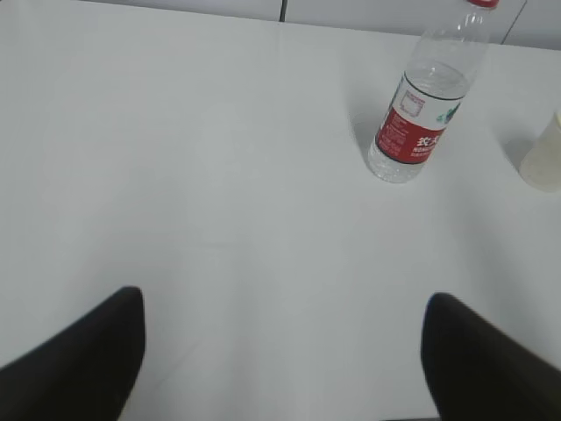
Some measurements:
The camera depth at pixel (398, 48) is 67.9 centimetres.
Checking pixel (45, 274) against pixel (361, 46), the farther from the camera turns out to be pixel (361, 46).
From the lens, pixel (311, 333) is about 34.4 centimetres away.
The distance between the camera and pixel (8, 318) comes out to 31.7 centimetres.
